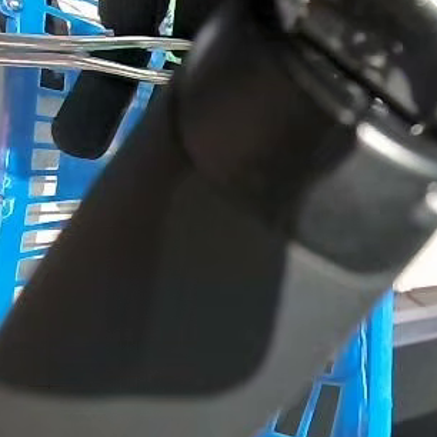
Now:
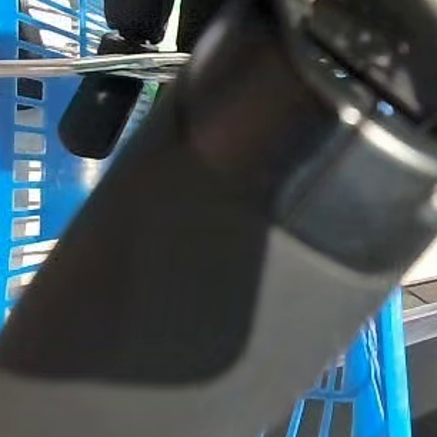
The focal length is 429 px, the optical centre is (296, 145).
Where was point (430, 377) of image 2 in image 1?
[426, 379]
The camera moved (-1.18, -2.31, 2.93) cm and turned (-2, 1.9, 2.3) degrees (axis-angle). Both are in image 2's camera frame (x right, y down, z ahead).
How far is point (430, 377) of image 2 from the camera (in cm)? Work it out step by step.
Same point in image 1: (426, 379)
Lens distortion: small
Without the rotation = (426, 379) rotated by (2, -1.9, -2.3) degrees = (417, 353)
Disparity in y = 353 - 377 = -24 px
Pixels from centre = 353 - 145 = 208 px
Depth = (focal length * move down - pixels from centre * move ahead) / disparity = (429 * (-2.31) - 208 * 2.93) / (-24) = (-990.99 - 609.44) / (-24) = -1600.43 / (-24) = 66.7 cm
